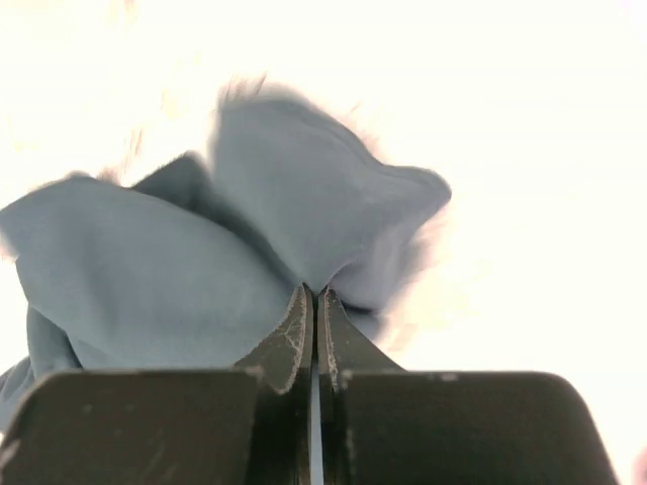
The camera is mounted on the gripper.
Q: Find the cloth. Give the pixel, then the depth in metres. If something is missing from the image, reply "None".
A: 253,243, 0.230 m
